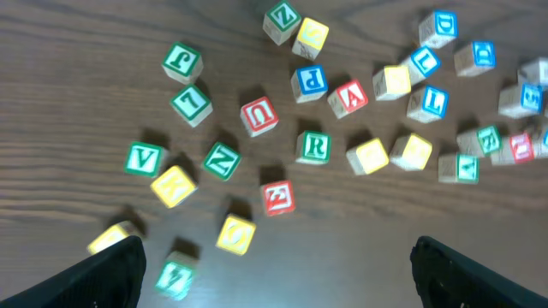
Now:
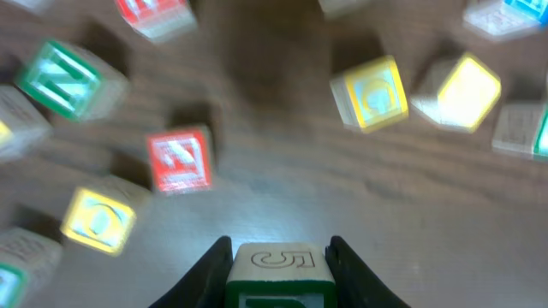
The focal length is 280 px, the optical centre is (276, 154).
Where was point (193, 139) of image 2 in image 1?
[286, 186]
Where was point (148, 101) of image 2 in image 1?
[250, 169]
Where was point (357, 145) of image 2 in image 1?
[365, 186]
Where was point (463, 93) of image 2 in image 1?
[415, 153]
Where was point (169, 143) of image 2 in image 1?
[274, 188]
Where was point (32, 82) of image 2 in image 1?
[207, 162]
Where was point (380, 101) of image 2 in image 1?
[375, 160]
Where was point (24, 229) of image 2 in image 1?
[177, 252]
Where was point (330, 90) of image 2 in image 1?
[346, 157]
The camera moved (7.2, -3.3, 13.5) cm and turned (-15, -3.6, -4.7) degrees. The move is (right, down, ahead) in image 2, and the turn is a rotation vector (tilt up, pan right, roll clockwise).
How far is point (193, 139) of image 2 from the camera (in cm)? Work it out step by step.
Match in image 1: (286, 186)
Lens distortion: small
With the camera's turn undone = (286, 186) rotated by (15, 3.6, 4.7) degrees = (304, 114)
Shift in x = 304 - 193 = 111 px
Pixels from centre = 304 - 276 = 28 px
Depth = (focal length · move right - pixels from centre · move ahead) / shift = (280 · 7.2 - 28 · 13.5) / 111 = (2016 - 378) / 111 = 1638 / 111 = 14.8 cm
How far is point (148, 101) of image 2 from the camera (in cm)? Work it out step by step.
Match in image 1: (250, 169)
Lens distortion: small
With the camera's turn undone = (250, 169) rotated by (15, 3.6, 4.7) degrees = (269, 93)
Shift in x = 269 - 148 = 121 px
Pixels from centre = 269 - 276 = -7 px
Depth = (focal length · move right - pixels from centre · move ahead) / shift = (280 · 7.2 - (-7) · 13.5) / 121 = (2016 - (-94.5)) / 121 = 2110.5 / 121 = 17.4 cm
